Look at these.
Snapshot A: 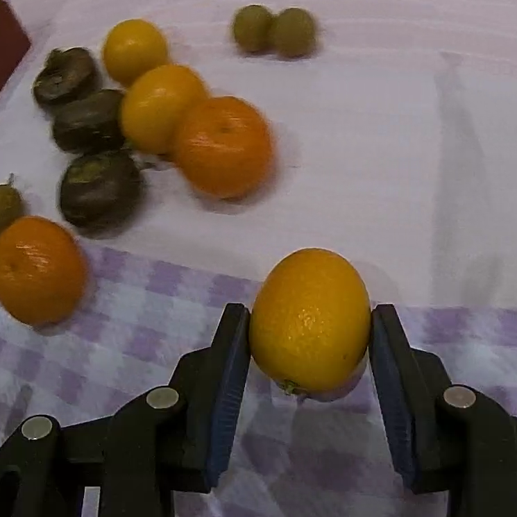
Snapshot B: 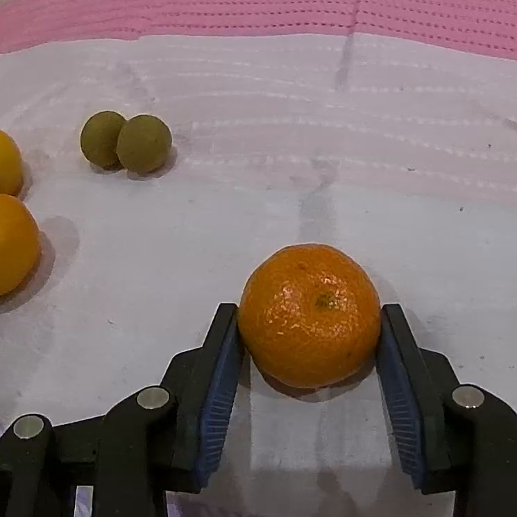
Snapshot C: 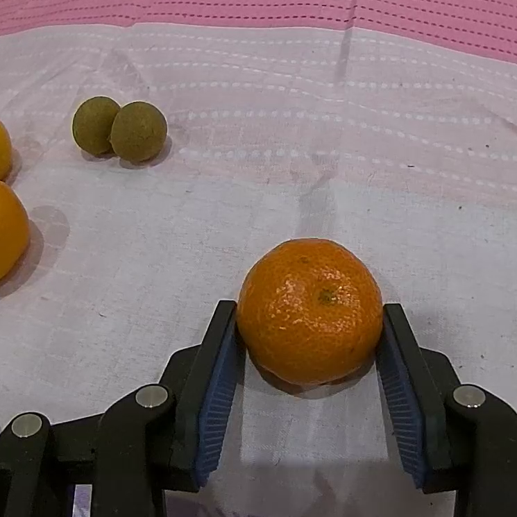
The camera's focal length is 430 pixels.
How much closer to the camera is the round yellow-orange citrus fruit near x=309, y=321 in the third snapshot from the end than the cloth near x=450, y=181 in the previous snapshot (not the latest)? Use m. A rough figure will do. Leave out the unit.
0.06

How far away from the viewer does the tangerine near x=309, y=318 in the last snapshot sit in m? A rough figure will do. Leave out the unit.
0.10

